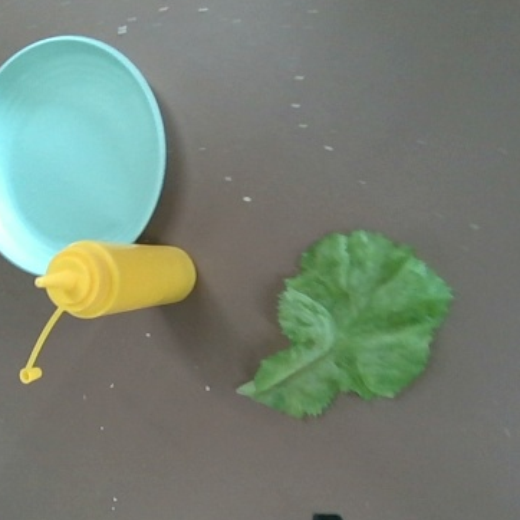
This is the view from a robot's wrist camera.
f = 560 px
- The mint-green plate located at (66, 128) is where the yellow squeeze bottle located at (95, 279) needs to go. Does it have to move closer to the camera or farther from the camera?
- farther
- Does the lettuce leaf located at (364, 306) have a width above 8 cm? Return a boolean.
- true
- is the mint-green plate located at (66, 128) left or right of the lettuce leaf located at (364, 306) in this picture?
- left
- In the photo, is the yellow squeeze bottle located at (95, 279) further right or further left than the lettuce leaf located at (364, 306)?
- left
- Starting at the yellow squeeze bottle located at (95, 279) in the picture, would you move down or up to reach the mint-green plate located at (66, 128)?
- up
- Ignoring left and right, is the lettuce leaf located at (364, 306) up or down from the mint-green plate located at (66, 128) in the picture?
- down
